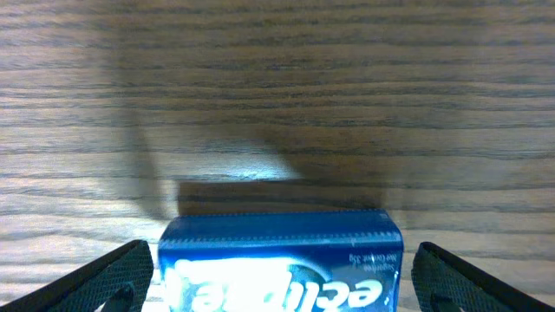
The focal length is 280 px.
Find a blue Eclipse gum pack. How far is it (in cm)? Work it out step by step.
Pixel: (303, 261)
Edges: (159, 260), (401, 260)
Span in pixels = 401 - 159 = 242 px
Physical span: about 7.7 cm
Depth = focal length * physical span / span in pixels = 280 * 7.7 / 242 = 8.9 cm
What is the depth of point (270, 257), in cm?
8.8
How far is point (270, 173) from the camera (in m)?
0.102
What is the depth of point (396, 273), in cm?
9.0
